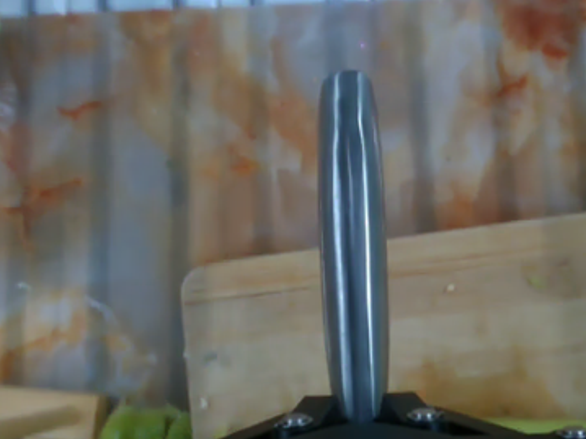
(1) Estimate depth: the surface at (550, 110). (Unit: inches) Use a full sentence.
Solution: Measured from the camera, the surface at (550, 110) is 14.1 inches away.
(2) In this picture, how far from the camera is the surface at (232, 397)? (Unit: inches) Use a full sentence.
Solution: The distance from the camera to the surface at (232, 397) comes out to 13.3 inches.
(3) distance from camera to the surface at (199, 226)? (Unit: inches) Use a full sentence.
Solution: The surface at (199, 226) sits 14.7 inches from the camera.
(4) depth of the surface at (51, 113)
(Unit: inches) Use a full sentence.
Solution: The surface at (51, 113) has a depth from the camera of 15.5 inches.
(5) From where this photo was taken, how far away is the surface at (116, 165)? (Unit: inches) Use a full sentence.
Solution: Looking through the camera, the surface at (116, 165) is about 15.1 inches away.
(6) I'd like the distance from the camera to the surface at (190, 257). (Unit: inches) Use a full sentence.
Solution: The depth of the surface at (190, 257) is 14.6 inches.
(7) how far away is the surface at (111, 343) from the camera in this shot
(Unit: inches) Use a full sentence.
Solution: The distance between the lens and the surface at (111, 343) is 14.5 inches.
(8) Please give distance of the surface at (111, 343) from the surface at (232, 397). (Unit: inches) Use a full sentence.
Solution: The distance separating the surface at (111, 343) and the surface at (232, 397) is roughly 2.8 inches.
